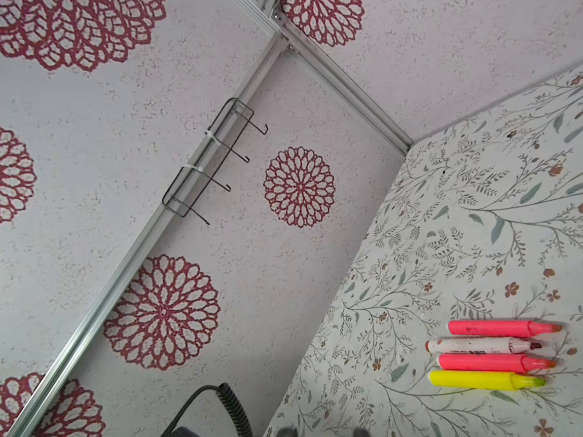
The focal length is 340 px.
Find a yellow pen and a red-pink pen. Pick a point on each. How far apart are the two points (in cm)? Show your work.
Yellow pen: pixel (481, 380), depth ≈ 32.7 cm
Red-pink pen: pixel (461, 327), depth ≈ 37.8 cm
Gap across the image ≈ 3.7 cm
Depth gap = 37.8 - 32.7 = 5.1 cm
Total distance = √(gap across the image² + depth gap²) = √(3.7² + 5.1²) = 6.3 cm
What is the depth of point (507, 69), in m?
0.57
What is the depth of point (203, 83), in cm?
68.6
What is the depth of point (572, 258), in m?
0.33
